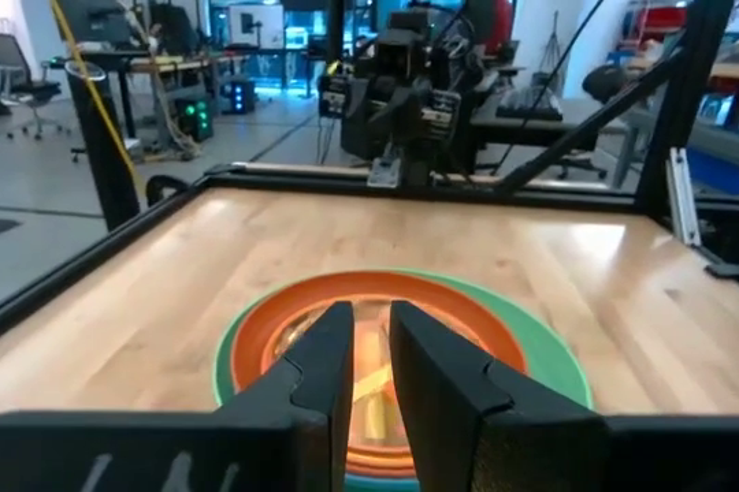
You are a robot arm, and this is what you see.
planar end effector move to the green plate at (554,368) - right by 149 mm; down by 130 mm
the orange plate at (285,313) separation from fingertips - 246 mm
the green plate at (554,368) along-axis offset from the gripper tips - 170 mm
